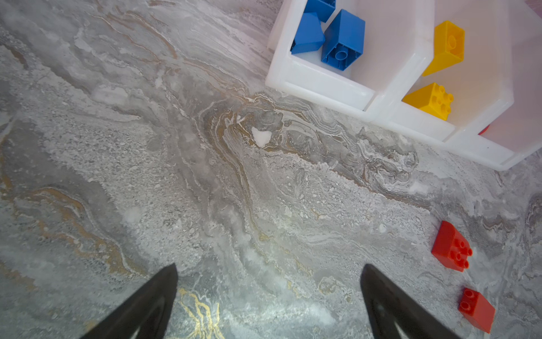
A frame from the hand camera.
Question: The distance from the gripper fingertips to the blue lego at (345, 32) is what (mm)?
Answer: 222 millimeters

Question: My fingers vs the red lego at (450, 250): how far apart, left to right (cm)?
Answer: 22.8 centimeters to the right

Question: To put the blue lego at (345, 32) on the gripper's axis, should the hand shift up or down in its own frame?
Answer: Up

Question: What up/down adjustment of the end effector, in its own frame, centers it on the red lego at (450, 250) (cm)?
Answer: 10.5 centimeters down

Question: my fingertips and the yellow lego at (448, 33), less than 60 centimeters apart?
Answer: Yep

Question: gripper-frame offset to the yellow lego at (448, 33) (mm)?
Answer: 191 millimeters to the right, then 114 millimeters up, then 171 millimeters forward

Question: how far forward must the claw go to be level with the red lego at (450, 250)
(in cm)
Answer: 10.3 centimeters

